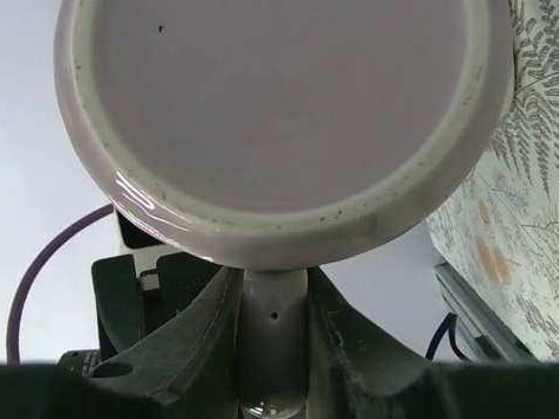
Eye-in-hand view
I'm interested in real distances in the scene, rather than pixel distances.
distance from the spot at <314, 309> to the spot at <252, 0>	7.0 centimetres
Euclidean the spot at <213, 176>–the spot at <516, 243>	25.3 centimetres
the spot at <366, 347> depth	8.5 centimetres
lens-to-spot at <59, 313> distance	78.0 centimetres
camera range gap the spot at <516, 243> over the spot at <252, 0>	19.3 centimetres
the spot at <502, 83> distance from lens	11.2 centimetres
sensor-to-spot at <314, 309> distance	11.2 centimetres
